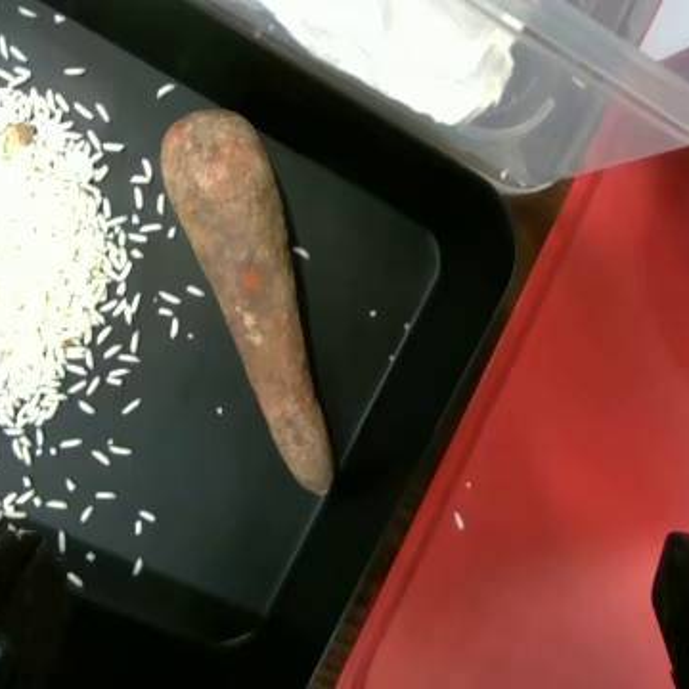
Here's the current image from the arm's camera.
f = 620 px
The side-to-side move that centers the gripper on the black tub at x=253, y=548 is 3.6 cm to the left.
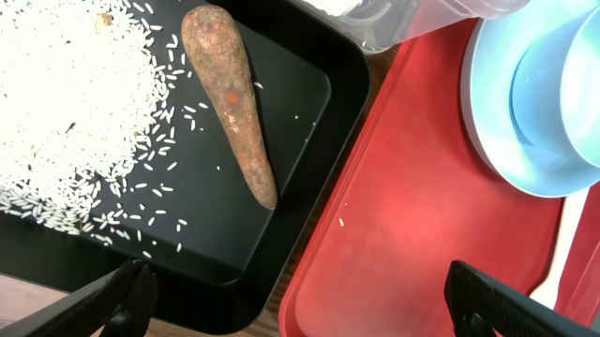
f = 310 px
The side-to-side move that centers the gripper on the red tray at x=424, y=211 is 10.0 cm to the right.
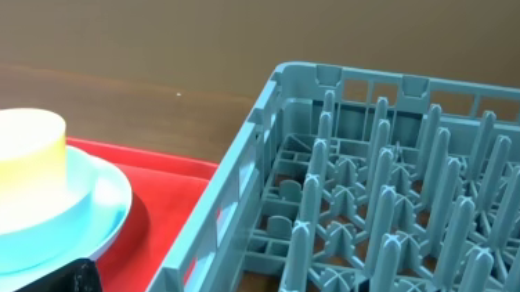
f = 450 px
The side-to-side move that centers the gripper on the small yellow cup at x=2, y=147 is 21.8 cm to the left.
